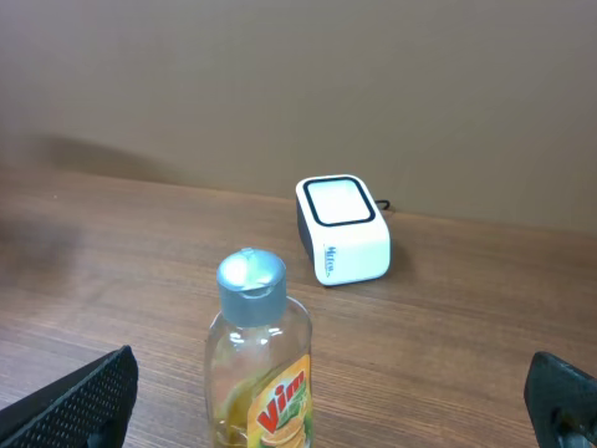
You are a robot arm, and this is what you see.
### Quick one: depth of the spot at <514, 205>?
I'd say 22.1 in.

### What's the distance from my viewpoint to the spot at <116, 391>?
3.5 in, roughly.

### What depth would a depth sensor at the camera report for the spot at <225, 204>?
26.3 in or so.

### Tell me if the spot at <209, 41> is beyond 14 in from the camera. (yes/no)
Yes

